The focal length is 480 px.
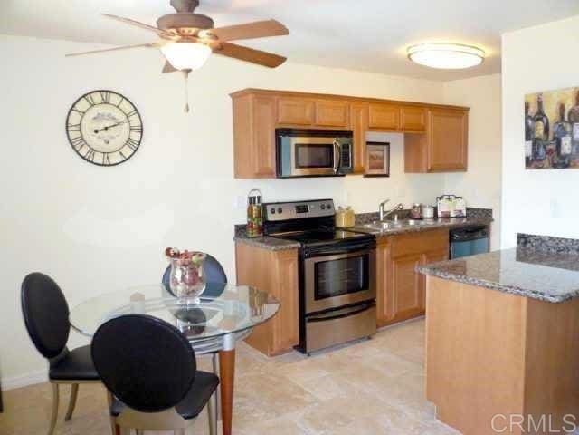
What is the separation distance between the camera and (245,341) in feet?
13.3

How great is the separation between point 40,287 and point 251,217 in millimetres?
1828

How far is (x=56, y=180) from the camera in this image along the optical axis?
3.32 metres

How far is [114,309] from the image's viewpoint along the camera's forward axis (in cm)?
266

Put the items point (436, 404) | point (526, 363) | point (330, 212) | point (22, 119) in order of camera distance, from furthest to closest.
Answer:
point (330, 212) > point (22, 119) > point (436, 404) > point (526, 363)

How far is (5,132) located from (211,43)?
1.70 m

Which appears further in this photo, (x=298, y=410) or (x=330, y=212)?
(x=330, y=212)

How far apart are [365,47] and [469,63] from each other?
847 mm

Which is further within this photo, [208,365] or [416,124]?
[416,124]

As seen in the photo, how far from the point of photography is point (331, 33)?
3299 millimetres

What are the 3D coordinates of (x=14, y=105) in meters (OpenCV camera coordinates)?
(-1.81, -0.74, 3.16)

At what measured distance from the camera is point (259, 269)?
3.80 m

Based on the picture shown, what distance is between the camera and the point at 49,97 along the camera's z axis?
3.27 m

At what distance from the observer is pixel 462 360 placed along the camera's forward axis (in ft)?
8.26

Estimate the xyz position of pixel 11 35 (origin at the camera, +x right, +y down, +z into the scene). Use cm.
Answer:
(-181, -118, 312)

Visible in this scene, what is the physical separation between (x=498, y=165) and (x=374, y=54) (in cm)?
197

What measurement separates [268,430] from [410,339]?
5.93 ft

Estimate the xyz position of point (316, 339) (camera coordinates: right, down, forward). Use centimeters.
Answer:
(21, 96, 377)

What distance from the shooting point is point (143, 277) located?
369 centimetres

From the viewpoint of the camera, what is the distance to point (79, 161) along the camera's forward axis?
339cm

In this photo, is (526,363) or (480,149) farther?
(480,149)

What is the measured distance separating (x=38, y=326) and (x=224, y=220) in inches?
73.0

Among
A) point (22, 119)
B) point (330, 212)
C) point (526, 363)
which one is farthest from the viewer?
point (330, 212)
